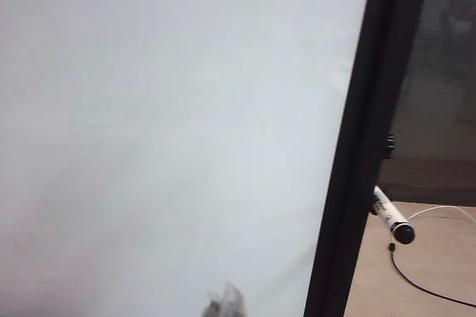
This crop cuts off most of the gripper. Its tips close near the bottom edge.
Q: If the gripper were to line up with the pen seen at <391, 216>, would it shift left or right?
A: right
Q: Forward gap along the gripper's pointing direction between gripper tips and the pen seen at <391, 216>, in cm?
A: approx. 16.9 cm
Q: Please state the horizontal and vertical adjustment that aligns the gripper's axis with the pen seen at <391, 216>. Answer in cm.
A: right 11.0 cm; down 10.7 cm
